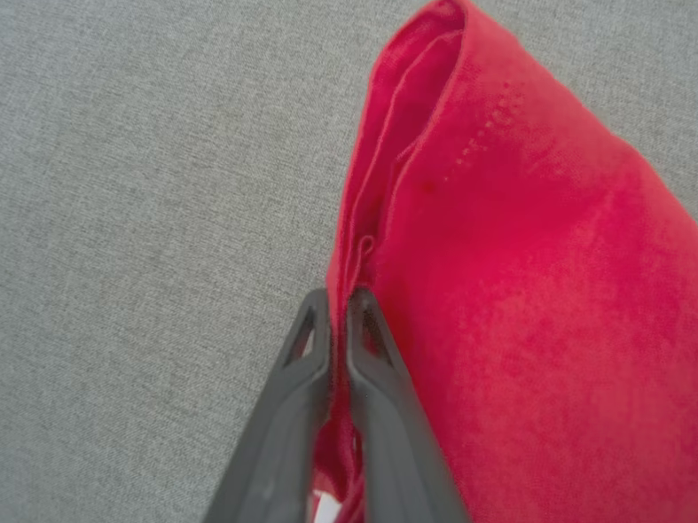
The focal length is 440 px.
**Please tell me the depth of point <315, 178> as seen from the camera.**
approx. 0.16 metres

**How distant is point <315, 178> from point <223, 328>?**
approx. 0.06 metres

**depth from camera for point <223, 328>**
approx. 0.16 metres

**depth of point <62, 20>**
approx. 0.19 metres

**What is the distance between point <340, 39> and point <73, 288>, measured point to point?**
approx. 0.15 metres

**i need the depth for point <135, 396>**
approx. 0.16 metres

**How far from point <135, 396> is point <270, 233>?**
approx. 0.08 metres

